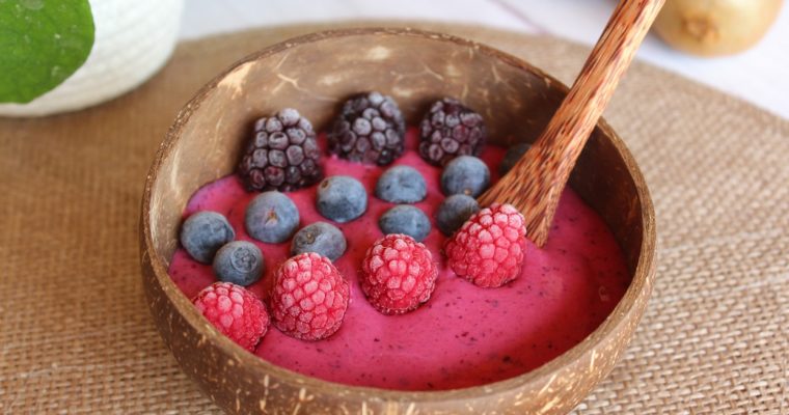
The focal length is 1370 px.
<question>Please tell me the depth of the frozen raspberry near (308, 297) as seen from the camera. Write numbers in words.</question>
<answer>Thirty-three centimetres</answer>
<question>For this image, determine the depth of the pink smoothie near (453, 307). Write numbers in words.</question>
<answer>Thirty-five centimetres</answer>
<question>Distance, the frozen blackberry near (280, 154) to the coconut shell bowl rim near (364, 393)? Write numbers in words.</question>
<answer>Ten centimetres</answer>
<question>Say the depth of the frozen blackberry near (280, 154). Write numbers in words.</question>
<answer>Thirty-eight centimetres</answer>
